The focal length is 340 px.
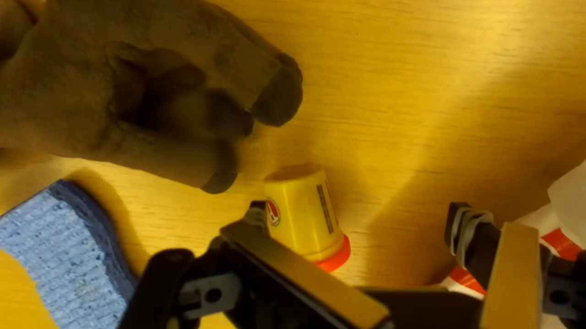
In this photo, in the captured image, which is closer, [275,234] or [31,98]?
[31,98]

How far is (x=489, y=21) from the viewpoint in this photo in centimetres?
18.8

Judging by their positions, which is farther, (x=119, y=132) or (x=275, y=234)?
(x=275, y=234)

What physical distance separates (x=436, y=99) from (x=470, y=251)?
9.9cm

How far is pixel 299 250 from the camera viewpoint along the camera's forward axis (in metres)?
0.191

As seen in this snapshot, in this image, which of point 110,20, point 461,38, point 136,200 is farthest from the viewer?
point 136,200

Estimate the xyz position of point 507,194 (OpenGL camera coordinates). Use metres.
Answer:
(0.142, -0.019, -0.224)

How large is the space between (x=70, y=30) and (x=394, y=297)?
166mm

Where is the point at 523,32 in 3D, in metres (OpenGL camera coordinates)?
(0.129, 0.076, -0.190)

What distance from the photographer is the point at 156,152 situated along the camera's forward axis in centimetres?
17.4

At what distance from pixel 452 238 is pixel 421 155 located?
7.2cm

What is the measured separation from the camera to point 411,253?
0.791ft

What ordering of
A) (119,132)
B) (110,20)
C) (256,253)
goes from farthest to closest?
(119,132) > (110,20) > (256,253)

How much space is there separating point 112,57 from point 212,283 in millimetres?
113

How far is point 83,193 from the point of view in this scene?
222mm

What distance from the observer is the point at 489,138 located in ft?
0.692

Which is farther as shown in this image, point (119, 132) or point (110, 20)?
point (119, 132)

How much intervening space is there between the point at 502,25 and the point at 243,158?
17.0cm

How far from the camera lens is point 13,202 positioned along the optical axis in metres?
0.233

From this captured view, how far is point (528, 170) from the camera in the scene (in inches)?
8.58

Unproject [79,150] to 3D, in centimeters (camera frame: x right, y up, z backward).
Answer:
(-10.4, 0.8, -16.2)

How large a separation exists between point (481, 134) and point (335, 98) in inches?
3.74

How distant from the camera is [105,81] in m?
0.154
